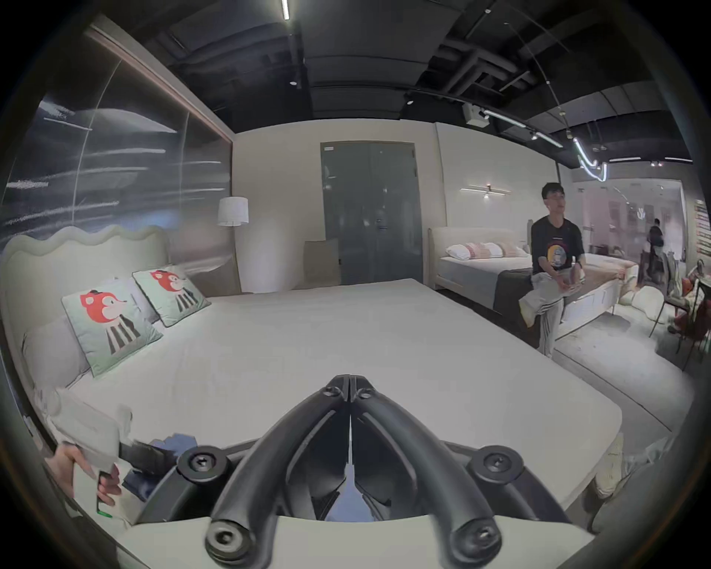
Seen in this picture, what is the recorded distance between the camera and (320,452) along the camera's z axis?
0.065 meters

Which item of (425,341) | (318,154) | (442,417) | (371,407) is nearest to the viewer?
(371,407)

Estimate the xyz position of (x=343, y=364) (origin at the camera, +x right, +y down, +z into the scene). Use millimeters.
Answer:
(-32, 207, 528)

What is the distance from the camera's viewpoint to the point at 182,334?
28.57 inches

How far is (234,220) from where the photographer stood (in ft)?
6.635

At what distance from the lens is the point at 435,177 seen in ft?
9.427

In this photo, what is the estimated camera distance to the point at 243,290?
2.875m

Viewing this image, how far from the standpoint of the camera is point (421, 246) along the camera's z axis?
3.092 meters

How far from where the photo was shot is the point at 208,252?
6.704 feet

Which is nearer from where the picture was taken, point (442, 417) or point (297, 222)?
point (442, 417)

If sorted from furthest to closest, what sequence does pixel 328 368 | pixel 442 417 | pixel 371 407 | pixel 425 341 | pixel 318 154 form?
pixel 318 154 → pixel 425 341 → pixel 328 368 → pixel 442 417 → pixel 371 407

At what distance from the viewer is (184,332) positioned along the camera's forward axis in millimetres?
751

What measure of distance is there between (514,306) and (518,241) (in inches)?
102.03

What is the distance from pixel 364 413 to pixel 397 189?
322.2 cm

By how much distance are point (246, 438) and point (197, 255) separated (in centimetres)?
220.3

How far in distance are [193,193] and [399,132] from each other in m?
2.967

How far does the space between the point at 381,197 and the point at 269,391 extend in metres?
2.951

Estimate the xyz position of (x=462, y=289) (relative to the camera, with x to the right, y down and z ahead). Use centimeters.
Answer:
(126.0, 4.0, 227.2)

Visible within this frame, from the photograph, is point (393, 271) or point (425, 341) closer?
point (425, 341)

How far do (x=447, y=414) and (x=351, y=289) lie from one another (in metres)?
1.073

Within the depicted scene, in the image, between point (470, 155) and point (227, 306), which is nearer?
point (227, 306)

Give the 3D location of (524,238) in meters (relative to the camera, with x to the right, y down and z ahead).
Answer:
(3.312, -0.930, 3.203)

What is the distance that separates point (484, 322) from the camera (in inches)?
26.63
